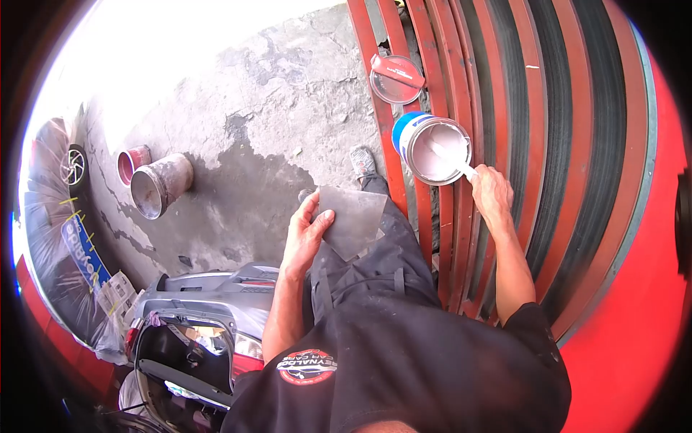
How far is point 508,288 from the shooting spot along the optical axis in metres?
0.34

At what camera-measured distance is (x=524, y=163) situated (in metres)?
0.59

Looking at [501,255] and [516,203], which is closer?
[501,255]

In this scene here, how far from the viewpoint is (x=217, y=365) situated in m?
1.19

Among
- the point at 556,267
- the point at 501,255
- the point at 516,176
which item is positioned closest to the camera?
the point at 501,255

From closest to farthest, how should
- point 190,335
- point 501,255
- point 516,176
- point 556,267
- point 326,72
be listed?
point 501,255
point 556,267
point 516,176
point 326,72
point 190,335

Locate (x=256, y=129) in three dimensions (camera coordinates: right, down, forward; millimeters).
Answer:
(-545, -511, 1029)

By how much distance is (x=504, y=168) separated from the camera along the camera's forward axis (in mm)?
555

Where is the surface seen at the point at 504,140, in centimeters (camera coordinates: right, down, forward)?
(42.7, -24.5, 51.1)

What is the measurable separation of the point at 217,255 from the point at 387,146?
5.044ft

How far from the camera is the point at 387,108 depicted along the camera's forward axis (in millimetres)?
596

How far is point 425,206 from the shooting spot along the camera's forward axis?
774mm

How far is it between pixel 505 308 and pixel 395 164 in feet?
1.74

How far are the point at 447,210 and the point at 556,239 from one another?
1.467 ft

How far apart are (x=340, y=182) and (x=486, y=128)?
0.82 metres

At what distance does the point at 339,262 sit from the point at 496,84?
755mm

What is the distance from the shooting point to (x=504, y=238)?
349mm

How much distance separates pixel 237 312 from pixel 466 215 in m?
1.06

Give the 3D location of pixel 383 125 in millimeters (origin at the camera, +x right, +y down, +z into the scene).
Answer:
(78, -302, 626)

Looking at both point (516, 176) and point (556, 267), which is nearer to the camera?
point (556, 267)

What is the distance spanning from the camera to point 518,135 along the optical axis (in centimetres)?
57.8

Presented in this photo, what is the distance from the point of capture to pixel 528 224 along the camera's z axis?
51.7 cm

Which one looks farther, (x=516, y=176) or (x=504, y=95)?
(x=516, y=176)
